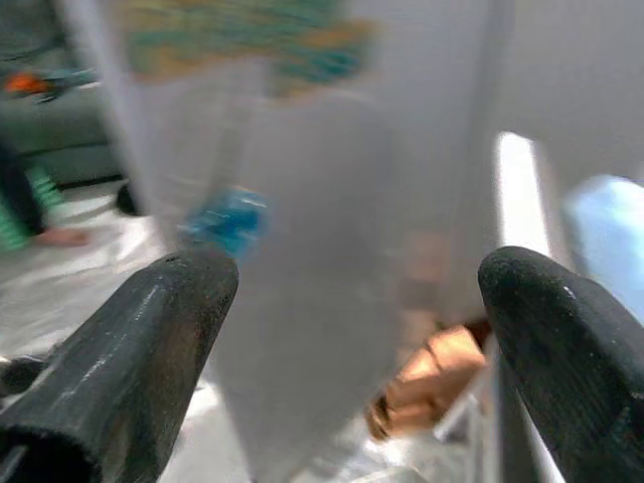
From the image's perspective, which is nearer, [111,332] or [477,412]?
[111,332]

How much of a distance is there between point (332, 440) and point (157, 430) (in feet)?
3.033

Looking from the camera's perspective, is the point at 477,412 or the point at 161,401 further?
the point at 477,412

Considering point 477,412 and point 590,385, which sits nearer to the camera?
point 590,385

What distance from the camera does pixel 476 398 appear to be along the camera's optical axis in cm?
73.7

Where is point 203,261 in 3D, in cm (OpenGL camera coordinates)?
(-2.5, -0.5, -8.6)

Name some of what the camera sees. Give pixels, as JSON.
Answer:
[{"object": "stickered door panel", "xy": [302, 252]}]

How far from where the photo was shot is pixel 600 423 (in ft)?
0.200

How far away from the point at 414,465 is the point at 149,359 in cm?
93.5

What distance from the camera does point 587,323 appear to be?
65 millimetres

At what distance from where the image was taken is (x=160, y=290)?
0.231ft

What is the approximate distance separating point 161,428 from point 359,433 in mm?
935

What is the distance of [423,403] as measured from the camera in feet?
2.682

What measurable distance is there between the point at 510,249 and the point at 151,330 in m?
0.079

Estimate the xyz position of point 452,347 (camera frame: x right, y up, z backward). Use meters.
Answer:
(0.271, -0.231, -0.833)

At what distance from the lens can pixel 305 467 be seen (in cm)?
85.2

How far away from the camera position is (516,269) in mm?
86

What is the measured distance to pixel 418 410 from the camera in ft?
2.713
